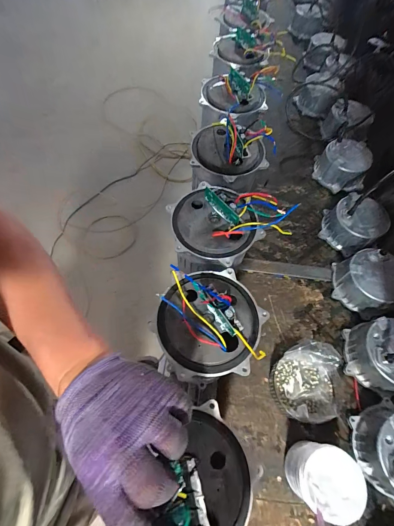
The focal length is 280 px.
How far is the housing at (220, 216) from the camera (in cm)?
47.6
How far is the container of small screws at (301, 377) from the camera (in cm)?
55.6
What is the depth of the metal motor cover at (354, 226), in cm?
72.6
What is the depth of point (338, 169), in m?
0.79
